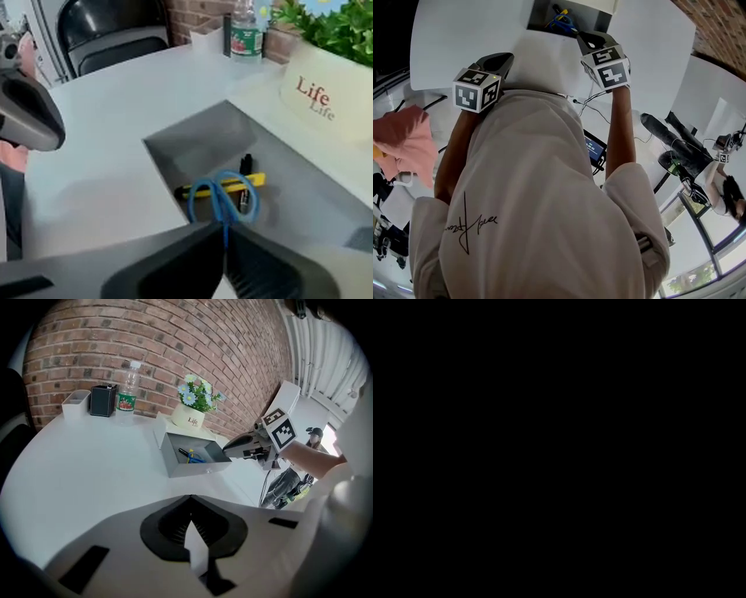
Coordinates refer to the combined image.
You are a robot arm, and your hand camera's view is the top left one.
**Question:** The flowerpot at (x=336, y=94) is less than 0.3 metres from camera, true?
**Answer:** yes

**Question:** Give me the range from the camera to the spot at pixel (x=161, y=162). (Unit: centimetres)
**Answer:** approx. 25.1 centimetres

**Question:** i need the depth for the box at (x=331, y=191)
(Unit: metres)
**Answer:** approx. 0.162 metres

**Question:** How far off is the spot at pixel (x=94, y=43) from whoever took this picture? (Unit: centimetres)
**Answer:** approx. 68.3 centimetres

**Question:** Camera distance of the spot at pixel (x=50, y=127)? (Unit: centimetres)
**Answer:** approx. 19.0 centimetres

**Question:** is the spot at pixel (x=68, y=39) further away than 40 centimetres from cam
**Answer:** yes

